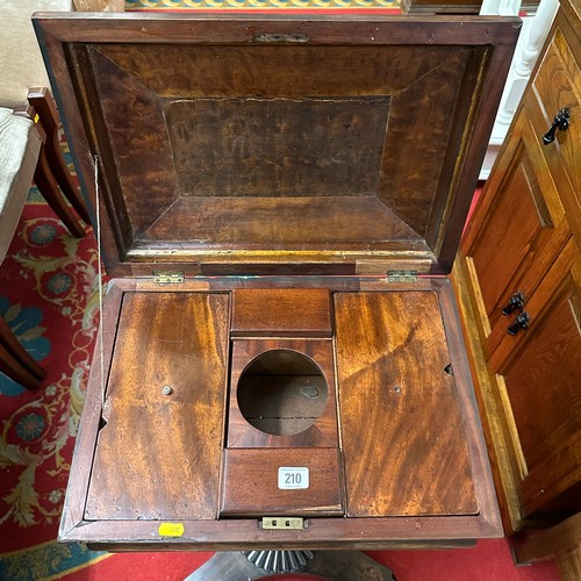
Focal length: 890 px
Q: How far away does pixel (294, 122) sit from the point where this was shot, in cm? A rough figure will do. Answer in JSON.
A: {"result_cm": 97}
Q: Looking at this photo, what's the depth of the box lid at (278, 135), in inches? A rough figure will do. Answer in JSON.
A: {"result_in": 39}
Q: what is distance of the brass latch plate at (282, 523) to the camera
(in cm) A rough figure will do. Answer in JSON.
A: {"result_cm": 92}
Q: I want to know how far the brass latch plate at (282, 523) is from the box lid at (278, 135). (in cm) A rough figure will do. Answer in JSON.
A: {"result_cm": 42}
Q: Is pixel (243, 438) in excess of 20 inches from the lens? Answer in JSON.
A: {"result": true}
